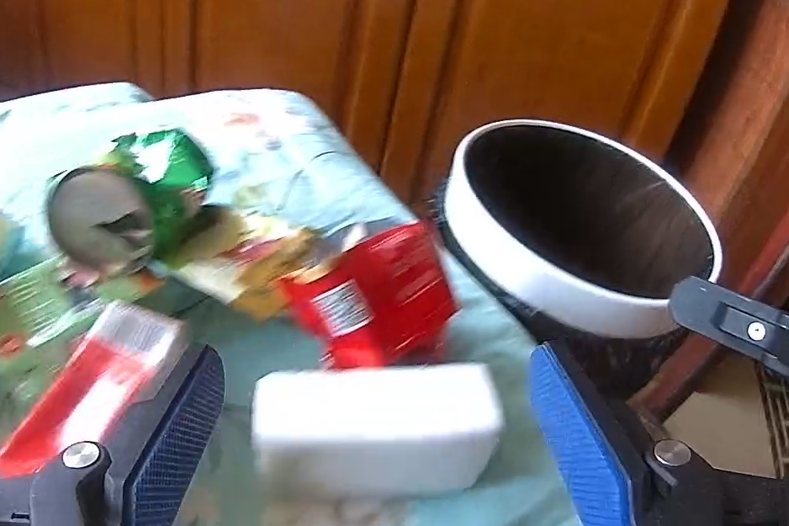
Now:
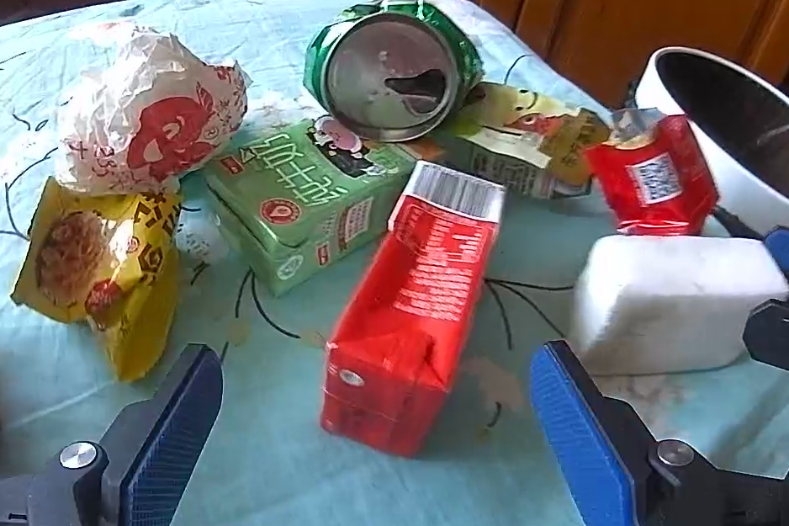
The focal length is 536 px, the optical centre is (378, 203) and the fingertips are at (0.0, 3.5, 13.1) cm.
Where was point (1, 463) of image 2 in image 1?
out of view
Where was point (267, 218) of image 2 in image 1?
[0, 350]
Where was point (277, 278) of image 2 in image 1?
[17, 398]
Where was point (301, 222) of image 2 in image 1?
[28, 353]
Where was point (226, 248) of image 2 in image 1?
out of view
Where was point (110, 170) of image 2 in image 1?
out of view
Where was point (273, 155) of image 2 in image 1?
[20, 292]
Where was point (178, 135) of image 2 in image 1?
out of view
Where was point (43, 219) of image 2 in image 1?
out of view
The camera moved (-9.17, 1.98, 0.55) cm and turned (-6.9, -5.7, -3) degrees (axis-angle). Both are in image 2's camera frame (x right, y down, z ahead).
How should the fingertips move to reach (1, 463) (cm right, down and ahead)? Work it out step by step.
Match in image 1: out of view, so can't triangulate
Depth by eye ~ 13.5 cm
Right of the camera ~ -13.2 cm
Down from the camera ~ 9.1 cm
From the fingertips = (right, down, depth) - fingertips = (-13.2, 9.1, 13.5) - (0.0, 3.5, 13.1) = (-13.2, 5.6, 0.4) cm
Between the fingers? no
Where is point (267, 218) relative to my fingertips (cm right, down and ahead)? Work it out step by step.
Match in image 1: (0, 350)
Lens distortion: too large to triangulate
Depth by eye ~ 17.9 cm
Right of the camera = (x - centre x) * depth / focal length = (267 - 378) * 17.9 / 536 = -3.7 cm
Down from the camera = (y - centre y) * depth / focal length = (218 - 203) * 17.9 / 536 = 0.5 cm
From the fingertips = (right, down, depth) - fingertips = (-3.7, 0.5, 17.9) - (0.0, 3.5, 13.1) = (-3.7, -3.0, 4.8) cm
Between the fingers? no
